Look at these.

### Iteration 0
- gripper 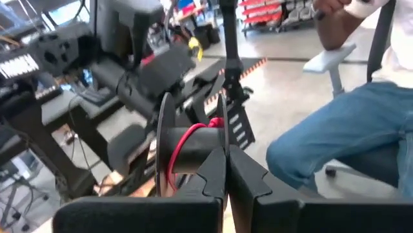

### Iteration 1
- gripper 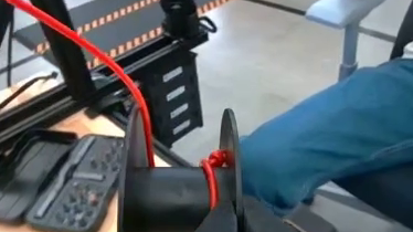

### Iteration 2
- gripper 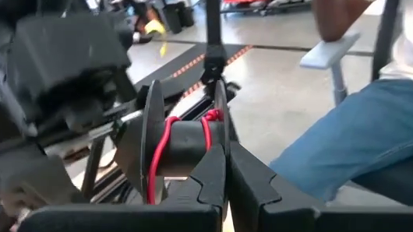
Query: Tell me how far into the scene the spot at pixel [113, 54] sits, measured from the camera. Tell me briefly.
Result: About 13.7 cm from the camera.
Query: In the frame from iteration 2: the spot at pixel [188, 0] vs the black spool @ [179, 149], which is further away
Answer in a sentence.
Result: The spot at pixel [188, 0] is further away.
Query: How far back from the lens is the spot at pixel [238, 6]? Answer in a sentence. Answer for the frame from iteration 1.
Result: The depth is 275.2 cm.
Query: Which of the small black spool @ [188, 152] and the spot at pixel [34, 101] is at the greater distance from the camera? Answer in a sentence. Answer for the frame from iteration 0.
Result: The spot at pixel [34, 101] is further away.
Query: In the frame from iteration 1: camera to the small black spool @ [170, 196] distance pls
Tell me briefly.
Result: Around 11.2 cm.
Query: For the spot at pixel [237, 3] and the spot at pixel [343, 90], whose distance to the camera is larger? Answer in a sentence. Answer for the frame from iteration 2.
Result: It would be the spot at pixel [237, 3].
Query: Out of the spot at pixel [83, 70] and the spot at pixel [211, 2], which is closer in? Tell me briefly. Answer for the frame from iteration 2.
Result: The spot at pixel [83, 70], by the look of it.
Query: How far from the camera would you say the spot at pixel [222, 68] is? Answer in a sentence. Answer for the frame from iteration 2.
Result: Its depth is about 70.0 cm.
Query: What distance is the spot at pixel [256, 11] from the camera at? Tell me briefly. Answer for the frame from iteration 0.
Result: Estimated at 367.5 cm.
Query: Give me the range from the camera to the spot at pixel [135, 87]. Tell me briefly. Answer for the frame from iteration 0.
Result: 24.8 cm.
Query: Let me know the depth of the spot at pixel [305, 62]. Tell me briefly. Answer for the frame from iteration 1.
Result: Roughly 205.3 cm from the viewpoint.
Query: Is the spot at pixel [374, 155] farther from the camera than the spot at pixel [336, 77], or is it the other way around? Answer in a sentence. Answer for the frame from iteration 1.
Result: The spot at pixel [336, 77] is further.
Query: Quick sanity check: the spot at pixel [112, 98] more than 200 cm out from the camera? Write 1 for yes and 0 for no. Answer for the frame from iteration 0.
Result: 0
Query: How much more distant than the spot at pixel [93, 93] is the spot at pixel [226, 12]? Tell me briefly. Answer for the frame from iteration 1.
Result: by 207.4 cm
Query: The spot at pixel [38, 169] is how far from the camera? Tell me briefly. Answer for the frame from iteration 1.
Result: 49.0 cm or so.
